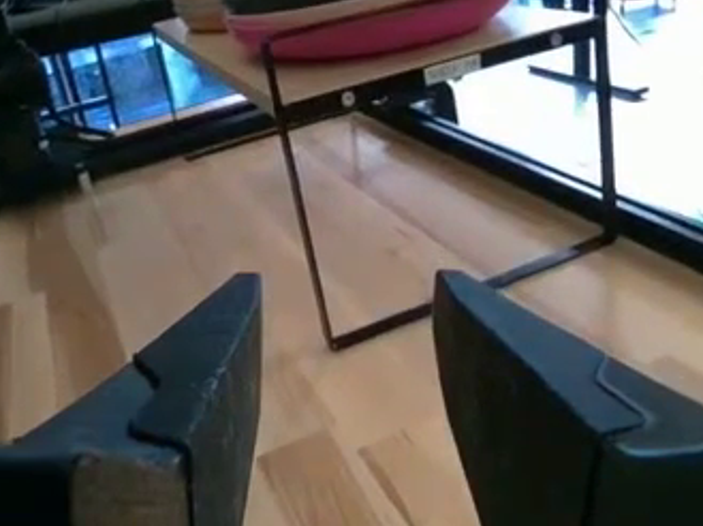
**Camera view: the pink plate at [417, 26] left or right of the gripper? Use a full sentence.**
Relative to the end effector, the pink plate at [417, 26] falls on the right.

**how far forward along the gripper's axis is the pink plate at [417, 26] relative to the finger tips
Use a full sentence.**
Only counting the approach direction, the pink plate at [417, 26] is forward of the fingertip plane by 285 millimeters.

